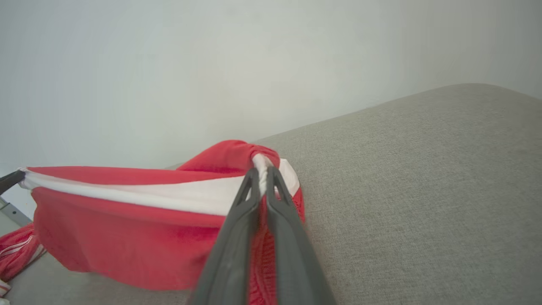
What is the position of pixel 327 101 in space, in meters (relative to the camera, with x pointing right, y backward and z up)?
(0.148, -0.556, 0.181)

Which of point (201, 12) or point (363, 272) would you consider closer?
point (363, 272)

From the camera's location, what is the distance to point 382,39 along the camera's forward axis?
0.471 m

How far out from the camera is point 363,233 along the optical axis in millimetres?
187

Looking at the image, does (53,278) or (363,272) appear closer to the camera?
(363,272)

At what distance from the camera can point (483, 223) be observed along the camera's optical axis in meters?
0.159

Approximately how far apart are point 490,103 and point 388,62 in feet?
0.875

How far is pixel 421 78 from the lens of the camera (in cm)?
50.3

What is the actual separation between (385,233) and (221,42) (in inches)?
21.31

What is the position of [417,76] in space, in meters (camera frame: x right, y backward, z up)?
(0.359, -0.502, 0.229)

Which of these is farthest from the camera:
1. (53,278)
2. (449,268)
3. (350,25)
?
(350,25)

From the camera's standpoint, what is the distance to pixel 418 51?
475 millimetres

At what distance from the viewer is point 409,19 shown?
446 millimetres

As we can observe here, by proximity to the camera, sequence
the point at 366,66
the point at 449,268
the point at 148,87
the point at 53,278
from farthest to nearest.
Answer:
the point at 148,87, the point at 366,66, the point at 53,278, the point at 449,268

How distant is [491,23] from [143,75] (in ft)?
2.821

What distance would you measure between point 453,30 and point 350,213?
541mm

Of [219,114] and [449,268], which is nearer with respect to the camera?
[449,268]

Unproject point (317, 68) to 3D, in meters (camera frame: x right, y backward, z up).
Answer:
(0.114, -0.518, 0.251)

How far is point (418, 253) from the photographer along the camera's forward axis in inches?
6.28

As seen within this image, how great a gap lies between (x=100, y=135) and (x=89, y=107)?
95mm

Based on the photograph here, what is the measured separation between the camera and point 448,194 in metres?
0.188

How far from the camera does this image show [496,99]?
0.293 meters
